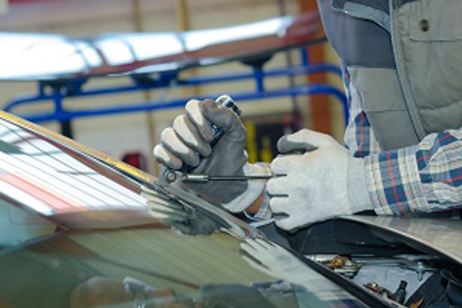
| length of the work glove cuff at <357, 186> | 0.3 ft |
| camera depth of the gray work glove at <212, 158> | 6.1 ft |
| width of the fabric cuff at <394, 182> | 0.3 ft |
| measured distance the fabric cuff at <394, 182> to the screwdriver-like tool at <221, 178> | 0.9 ft |
